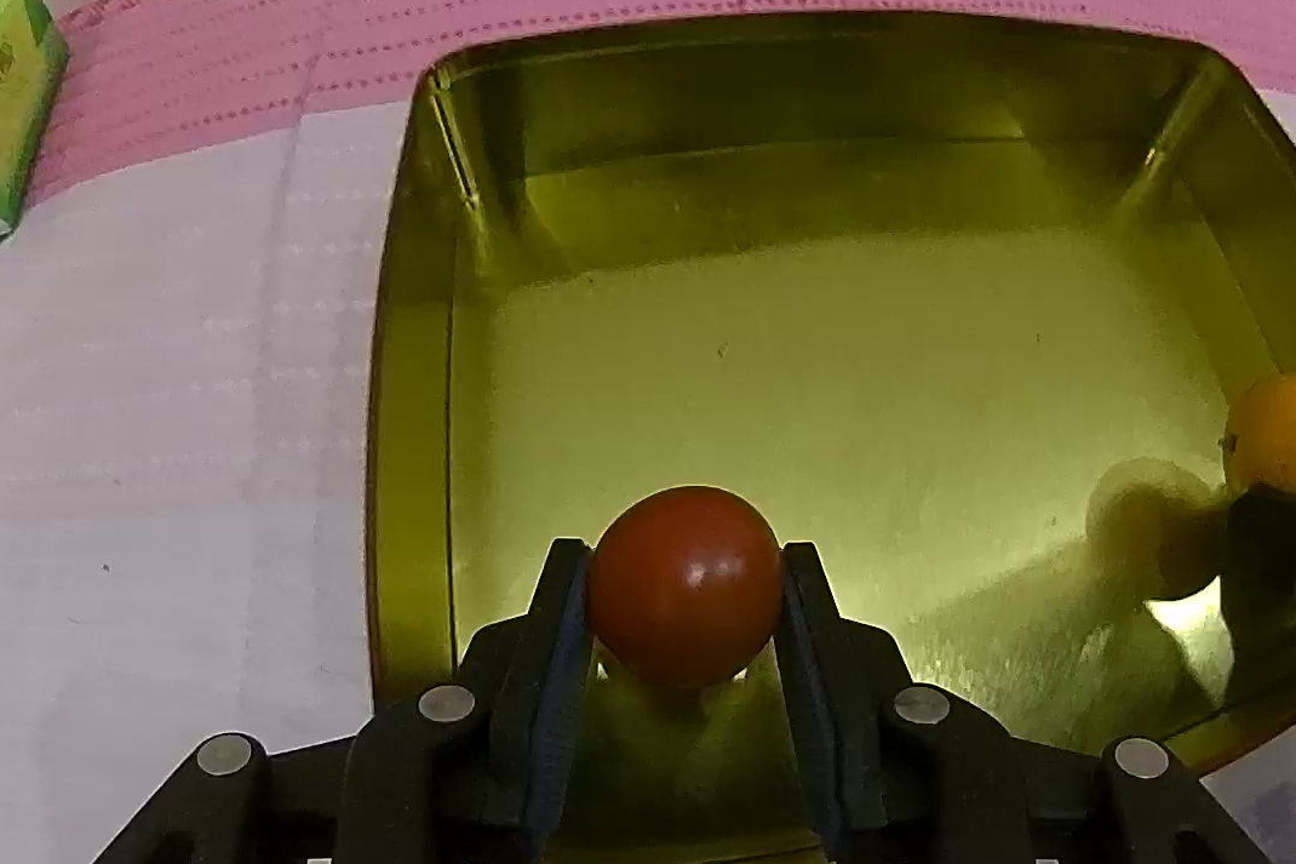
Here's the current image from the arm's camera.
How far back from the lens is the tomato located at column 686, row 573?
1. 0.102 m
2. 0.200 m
1.
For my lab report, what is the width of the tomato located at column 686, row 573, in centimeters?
2.9 cm
